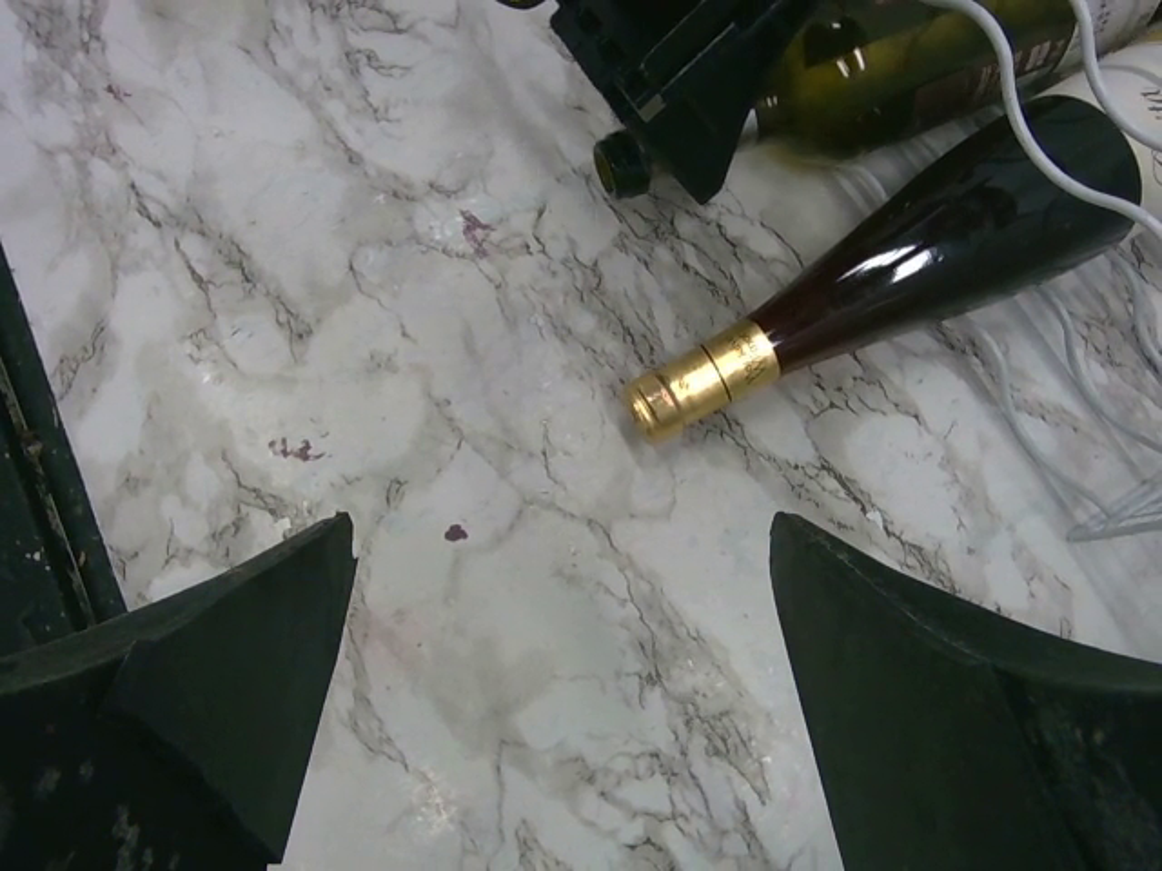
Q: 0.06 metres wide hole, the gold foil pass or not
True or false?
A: true
